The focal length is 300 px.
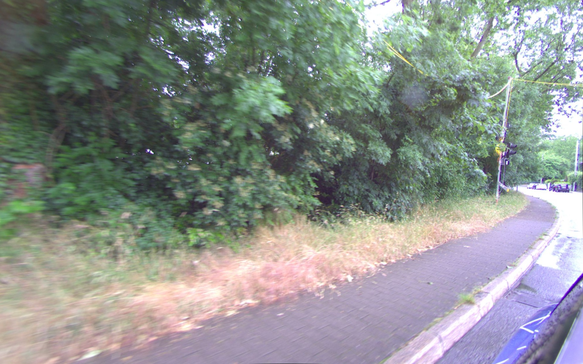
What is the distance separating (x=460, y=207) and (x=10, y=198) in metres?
11.2

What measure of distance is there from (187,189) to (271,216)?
1.92m

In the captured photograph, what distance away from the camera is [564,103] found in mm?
23383

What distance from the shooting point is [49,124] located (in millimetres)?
3740

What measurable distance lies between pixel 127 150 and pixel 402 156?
4970 mm

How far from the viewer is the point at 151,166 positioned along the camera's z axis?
4.01 m

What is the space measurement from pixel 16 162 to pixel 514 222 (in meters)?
12.7

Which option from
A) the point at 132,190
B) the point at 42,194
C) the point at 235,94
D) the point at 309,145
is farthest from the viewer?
the point at 309,145

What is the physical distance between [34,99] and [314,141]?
4.03 meters

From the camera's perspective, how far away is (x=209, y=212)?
14.6 ft

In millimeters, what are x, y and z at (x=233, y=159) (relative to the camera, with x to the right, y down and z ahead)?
(-841, -283, 4713)

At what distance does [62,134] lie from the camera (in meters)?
3.95

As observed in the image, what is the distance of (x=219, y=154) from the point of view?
4.46 meters

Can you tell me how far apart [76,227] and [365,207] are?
6.14m

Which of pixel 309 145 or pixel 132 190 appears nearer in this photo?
pixel 132 190

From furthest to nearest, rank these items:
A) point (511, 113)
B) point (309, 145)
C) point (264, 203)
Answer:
point (511, 113)
point (309, 145)
point (264, 203)

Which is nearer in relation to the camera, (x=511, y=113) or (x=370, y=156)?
(x=370, y=156)

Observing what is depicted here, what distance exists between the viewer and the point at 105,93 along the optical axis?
419 cm

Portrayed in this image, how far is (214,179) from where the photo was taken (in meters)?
4.24

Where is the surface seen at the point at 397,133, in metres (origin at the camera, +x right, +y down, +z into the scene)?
(3.01, -1.18, 8.25)

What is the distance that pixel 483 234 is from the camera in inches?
306

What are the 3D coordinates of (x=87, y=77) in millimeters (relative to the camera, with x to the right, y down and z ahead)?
(-2007, -980, 3031)

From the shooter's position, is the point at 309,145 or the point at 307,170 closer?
the point at 307,170
